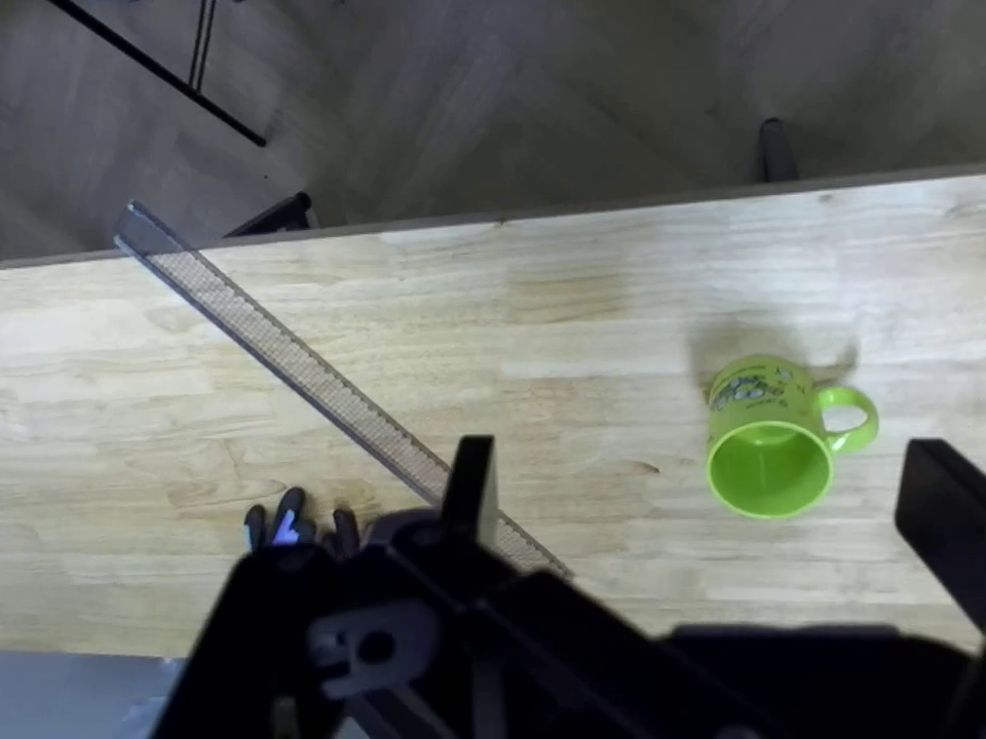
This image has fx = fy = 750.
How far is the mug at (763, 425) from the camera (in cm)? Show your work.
True size ~ 11.5 cm
Opposite edges: (711, 381), (831, 481)
Size in pixels = sqrt((831 - 711)**2 + (481 - 381)**2) = 156 px
Distance from the camera = focal length * true size / size in pixels = 750 * 11.5 / 156 = 55.3 cm
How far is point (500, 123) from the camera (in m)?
1.23
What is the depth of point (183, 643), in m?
0.92
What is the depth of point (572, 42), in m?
1.15
